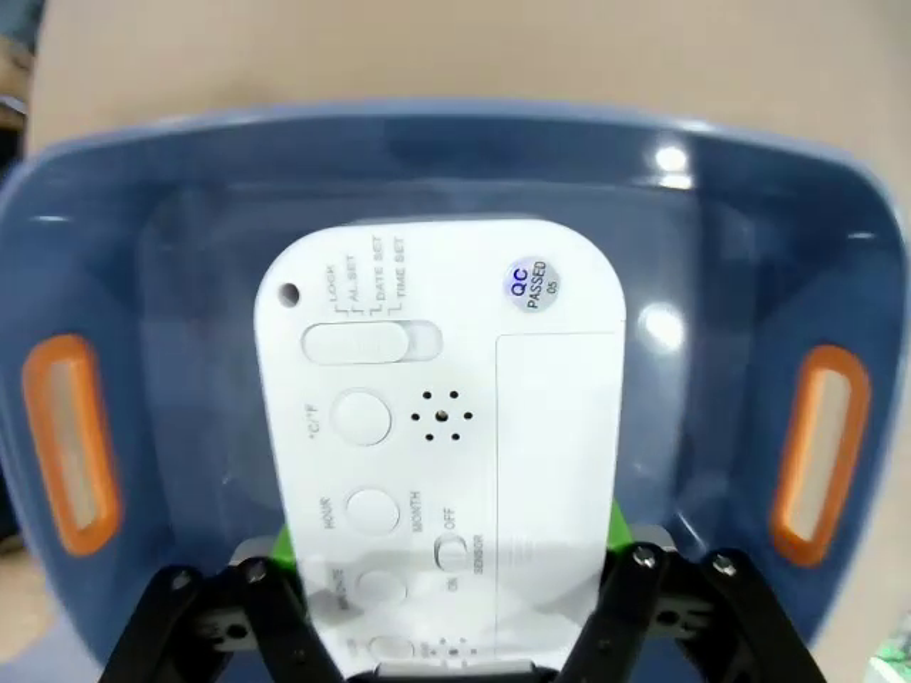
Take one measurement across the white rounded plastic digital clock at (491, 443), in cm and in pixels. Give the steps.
Physical size ≈ 6.8 cm
Opposite edges: (273, 451), (616, 439)
Size in pixels = √((616 - 273)² + (451 - 439)²) = 343 px
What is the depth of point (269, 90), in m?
0.18
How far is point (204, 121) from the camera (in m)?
0.10
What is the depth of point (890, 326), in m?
0.12
